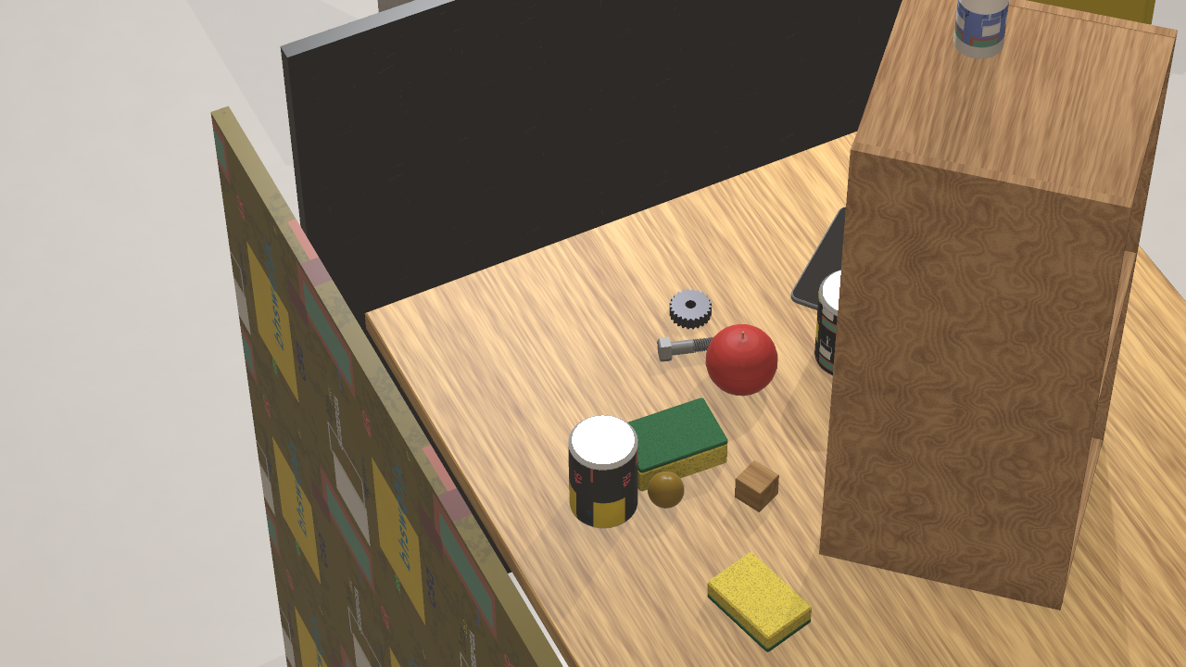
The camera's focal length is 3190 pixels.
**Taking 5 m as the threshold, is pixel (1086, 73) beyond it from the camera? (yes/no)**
no

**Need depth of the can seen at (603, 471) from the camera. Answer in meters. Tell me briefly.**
3.36 m from the camera.

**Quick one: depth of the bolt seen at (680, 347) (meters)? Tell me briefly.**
About 3.58 m.

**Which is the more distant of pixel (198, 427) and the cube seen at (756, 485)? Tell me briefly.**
It would be pixel (198, 427).

